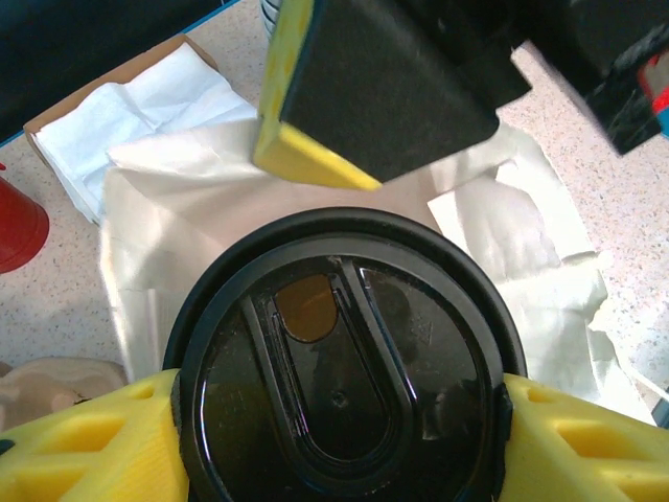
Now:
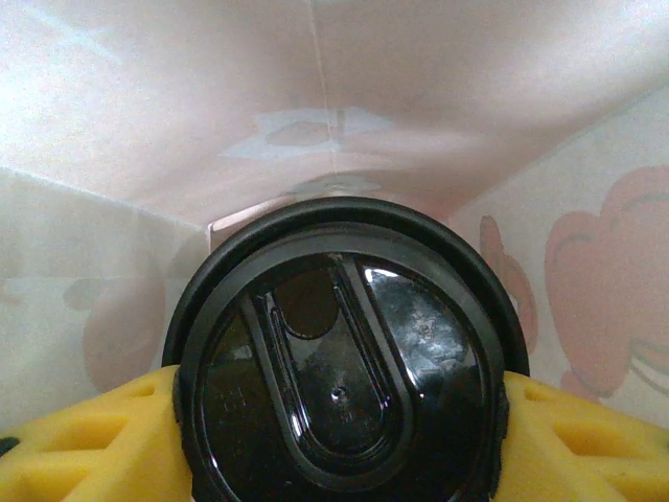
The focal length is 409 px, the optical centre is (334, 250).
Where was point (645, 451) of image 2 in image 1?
on the gripper
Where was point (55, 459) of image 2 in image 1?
on the gripper
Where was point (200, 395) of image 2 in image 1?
moved
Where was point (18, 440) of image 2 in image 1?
on the gripper
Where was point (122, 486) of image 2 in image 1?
on the gripper
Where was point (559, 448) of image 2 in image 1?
on the gripper
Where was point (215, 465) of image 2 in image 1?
moved
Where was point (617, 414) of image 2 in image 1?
on the gripper
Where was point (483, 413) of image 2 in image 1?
on the gripper
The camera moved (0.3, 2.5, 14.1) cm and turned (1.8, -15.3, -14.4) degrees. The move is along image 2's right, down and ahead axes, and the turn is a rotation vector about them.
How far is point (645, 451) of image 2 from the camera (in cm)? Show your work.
Same point in image 1: it moves with the camera, so can't triangulate
Depth ≈ 6.4 cm
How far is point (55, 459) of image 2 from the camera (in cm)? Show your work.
Same point in image 1: it moves with the camera, so can't triangulate
Depth ≈ 5.8 cm
